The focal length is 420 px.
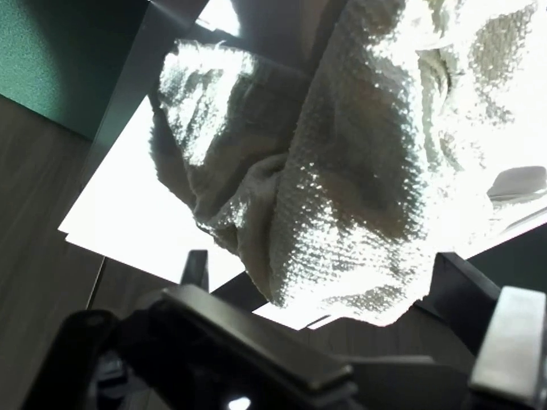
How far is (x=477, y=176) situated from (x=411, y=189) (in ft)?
0.209

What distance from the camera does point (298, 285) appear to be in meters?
0.246

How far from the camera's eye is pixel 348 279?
24.2 centimetres

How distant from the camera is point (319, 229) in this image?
0.727 ft

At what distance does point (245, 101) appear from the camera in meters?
0.205

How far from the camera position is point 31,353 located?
60.3 centimetres

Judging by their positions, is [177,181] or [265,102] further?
[177,181]

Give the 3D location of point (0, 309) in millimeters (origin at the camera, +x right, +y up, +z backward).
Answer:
(-412, -158, -604)

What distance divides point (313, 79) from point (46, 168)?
2.377 ft

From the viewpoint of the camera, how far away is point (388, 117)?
0.168 m

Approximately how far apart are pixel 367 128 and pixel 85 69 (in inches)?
28.82

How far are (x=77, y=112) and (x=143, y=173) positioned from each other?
0.661 m

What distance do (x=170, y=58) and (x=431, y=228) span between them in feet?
0.464

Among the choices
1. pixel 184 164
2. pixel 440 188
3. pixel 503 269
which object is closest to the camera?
pixel 440 188

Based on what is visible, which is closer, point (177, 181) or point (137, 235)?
point (177, 181)

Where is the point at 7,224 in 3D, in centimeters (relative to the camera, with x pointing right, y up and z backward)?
(-44.5, -3.3, -66.9)

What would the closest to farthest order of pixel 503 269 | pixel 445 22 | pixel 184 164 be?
pixel 445 22 < pixel 184 164 < pixel 503 269

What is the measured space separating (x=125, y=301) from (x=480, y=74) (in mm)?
695

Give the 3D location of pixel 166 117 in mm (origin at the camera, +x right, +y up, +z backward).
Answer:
(-55, 45, -210)

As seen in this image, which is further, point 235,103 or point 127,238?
point 127,238

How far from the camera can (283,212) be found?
0.224 metres

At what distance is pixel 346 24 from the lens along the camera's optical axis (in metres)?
0.166

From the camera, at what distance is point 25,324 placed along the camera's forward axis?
61.7 cm
